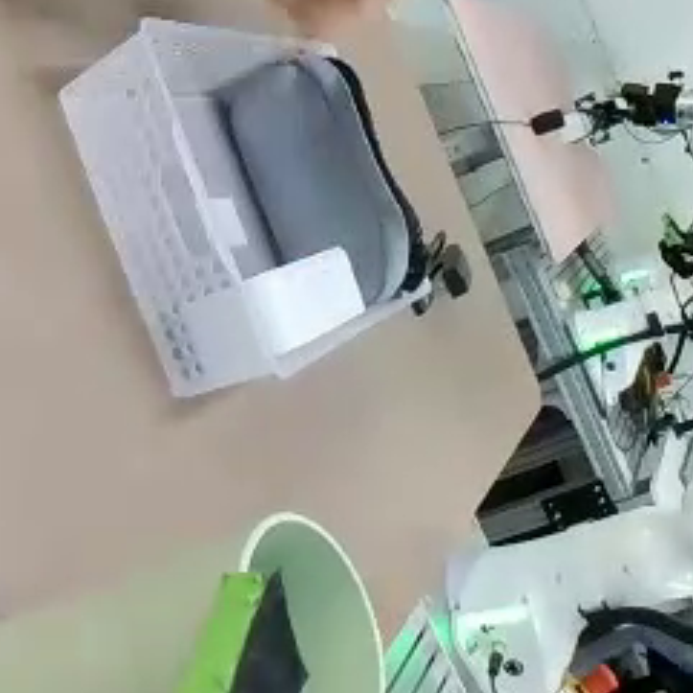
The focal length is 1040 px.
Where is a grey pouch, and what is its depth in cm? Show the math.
Location: (300, 122)
Edges: (275, 65), (375, 304)
Apparent size = sqrt((375 - 275)^2 + (304 - 65)^2) = 259 px
Physical size ≈ 18.6 cm
Depth = focal length * physical size / apparent size = 1040 * 18.6 / 259 = 74.7 cm
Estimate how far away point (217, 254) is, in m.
0.54
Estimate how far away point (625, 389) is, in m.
2.31
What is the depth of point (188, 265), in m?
0.56
